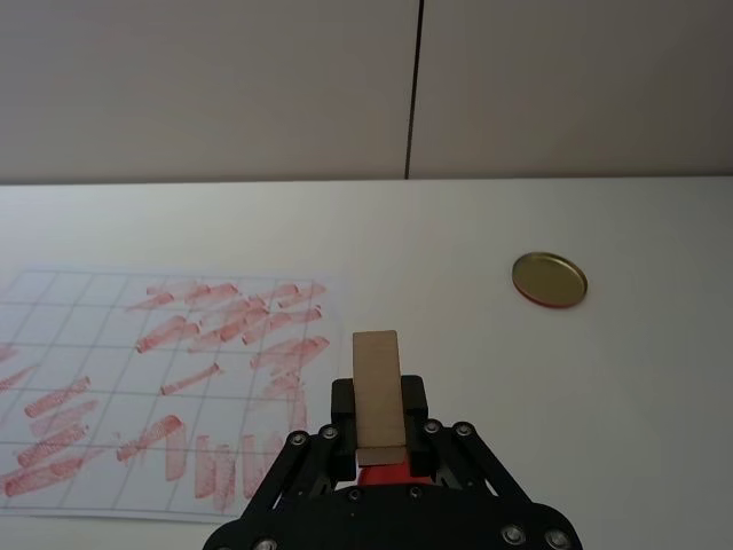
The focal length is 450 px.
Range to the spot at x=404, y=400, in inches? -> That's 6.0 in.
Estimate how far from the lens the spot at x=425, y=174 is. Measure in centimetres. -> I'd estimate 51.8 cm.
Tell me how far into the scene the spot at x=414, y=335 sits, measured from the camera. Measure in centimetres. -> Approximately 36.2 cm.
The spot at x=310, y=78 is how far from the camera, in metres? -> The spot at x=310, y=78 sits about 0.435 m away.
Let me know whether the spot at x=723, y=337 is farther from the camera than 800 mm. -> Nope
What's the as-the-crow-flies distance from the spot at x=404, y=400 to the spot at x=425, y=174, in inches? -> Approximately 15.8 in.
